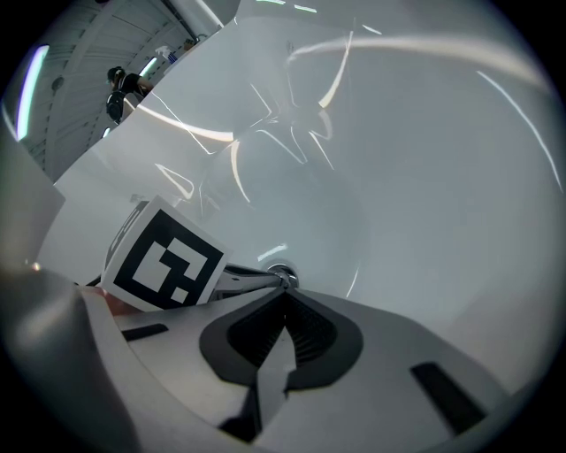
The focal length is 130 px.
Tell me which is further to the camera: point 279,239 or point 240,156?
point 240,156

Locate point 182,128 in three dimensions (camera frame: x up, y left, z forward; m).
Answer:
(0.472, 0.507, 0.484)

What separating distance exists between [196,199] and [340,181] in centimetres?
43.9

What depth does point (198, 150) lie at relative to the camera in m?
0.526

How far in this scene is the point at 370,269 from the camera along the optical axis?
15.1cm

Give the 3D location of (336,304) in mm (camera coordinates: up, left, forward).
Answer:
(-49, -31, 70)

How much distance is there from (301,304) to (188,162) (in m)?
0.670

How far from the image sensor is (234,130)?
0.545 metres

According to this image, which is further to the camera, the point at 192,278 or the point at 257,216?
the point at 257,216

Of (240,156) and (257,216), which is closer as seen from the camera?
(257,216)

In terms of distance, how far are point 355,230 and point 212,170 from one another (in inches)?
21.46

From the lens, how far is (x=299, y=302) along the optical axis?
79 millimetres

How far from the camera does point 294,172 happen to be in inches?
10.46

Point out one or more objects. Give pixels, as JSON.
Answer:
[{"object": "stopper", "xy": [281, 276]}]

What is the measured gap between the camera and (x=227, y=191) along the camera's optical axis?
1.209ft

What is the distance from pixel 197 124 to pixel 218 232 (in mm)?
618

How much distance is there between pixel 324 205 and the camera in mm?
206

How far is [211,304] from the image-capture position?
68 mm
